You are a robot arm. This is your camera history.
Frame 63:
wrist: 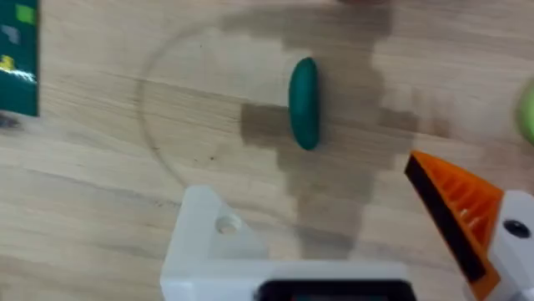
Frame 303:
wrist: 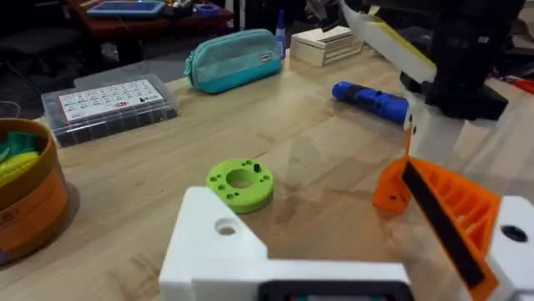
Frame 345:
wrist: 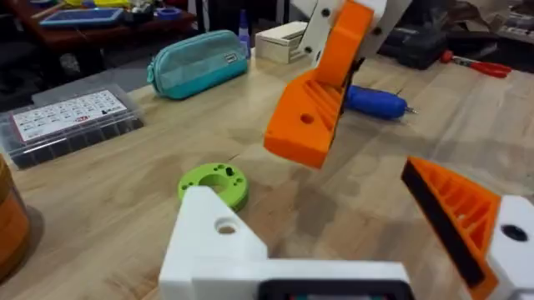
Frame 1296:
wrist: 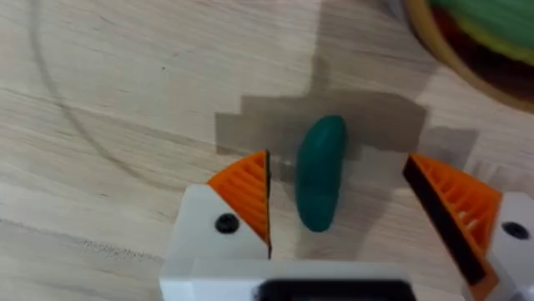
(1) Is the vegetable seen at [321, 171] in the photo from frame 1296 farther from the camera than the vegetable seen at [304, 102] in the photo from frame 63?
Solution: no
